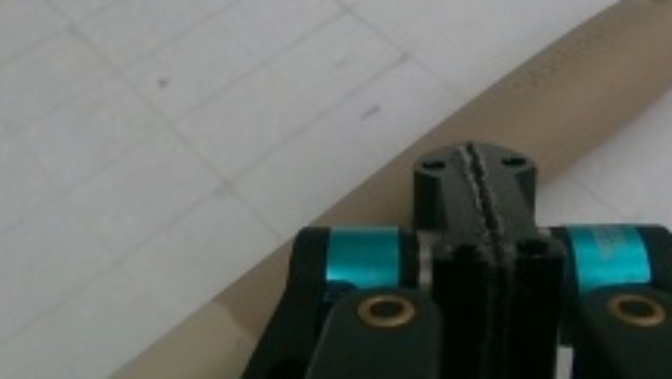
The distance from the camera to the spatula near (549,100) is 10.3cm.
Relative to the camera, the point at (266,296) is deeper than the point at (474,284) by 2.7cm.
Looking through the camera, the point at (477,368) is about 7.4cm away.
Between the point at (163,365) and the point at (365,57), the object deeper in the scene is the point at (365,57).
